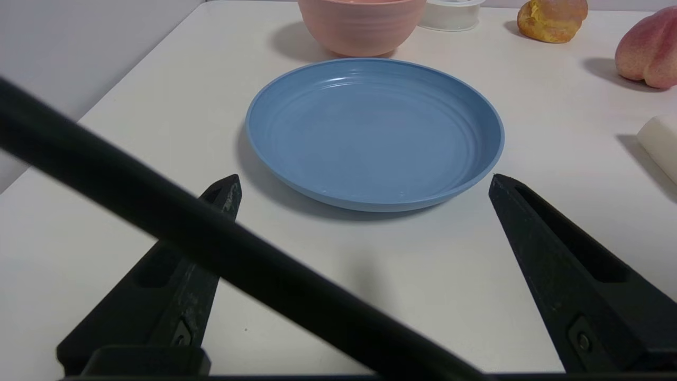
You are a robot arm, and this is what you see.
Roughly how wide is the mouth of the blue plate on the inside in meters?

0.19m

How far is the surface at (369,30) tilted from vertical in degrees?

20 deg

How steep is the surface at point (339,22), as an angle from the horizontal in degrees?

71 deg

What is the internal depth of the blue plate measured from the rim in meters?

0.02m

